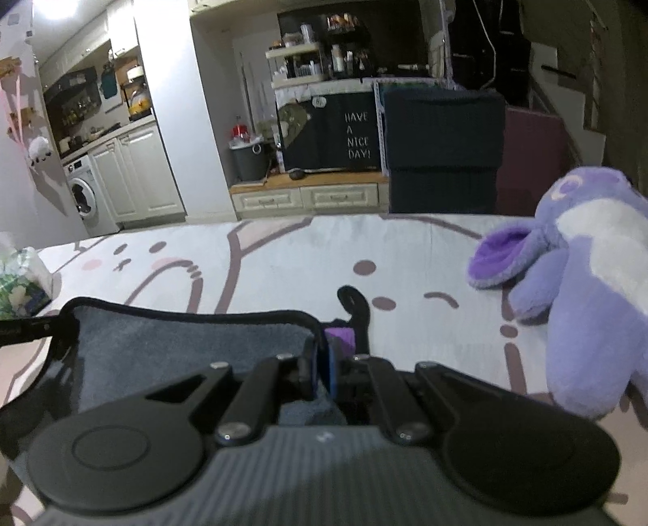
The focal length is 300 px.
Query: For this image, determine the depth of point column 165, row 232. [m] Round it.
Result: Looks like 0.38 metres.
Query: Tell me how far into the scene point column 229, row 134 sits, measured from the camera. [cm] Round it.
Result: About 186 centimetres.
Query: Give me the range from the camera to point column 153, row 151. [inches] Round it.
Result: Around 72 inches.
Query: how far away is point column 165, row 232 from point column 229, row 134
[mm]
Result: Straight line: 1801 millimetres.
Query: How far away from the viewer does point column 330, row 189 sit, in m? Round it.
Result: Maybe 1.82 metres.
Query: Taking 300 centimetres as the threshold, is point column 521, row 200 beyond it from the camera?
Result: No.
